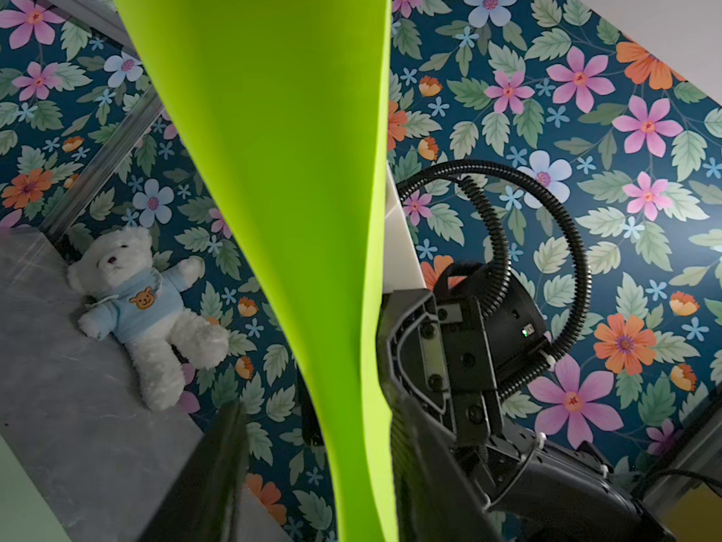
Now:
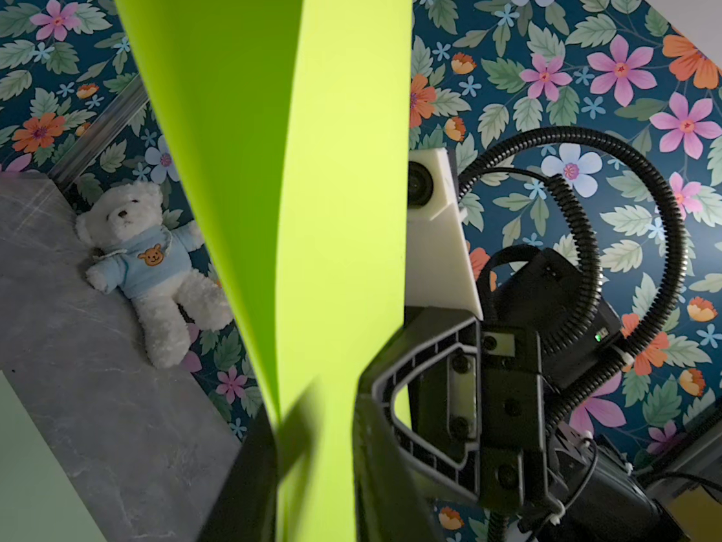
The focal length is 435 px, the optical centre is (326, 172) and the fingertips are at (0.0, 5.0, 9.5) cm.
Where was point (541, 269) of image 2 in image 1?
[484, 274]
